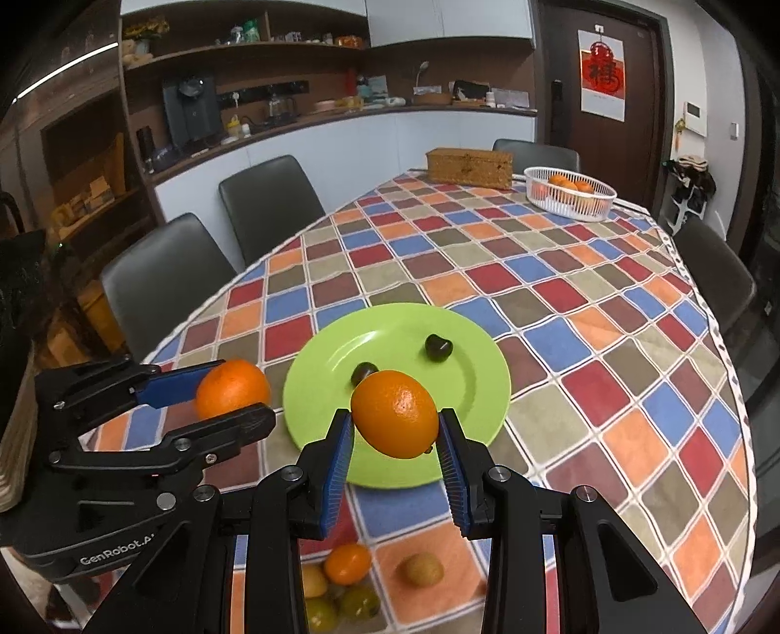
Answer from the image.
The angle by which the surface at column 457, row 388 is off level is 6°.
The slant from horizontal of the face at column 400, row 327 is 20°.
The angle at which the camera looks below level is 40°.
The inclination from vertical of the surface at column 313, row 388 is 71°.
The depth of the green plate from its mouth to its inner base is 15 mm.
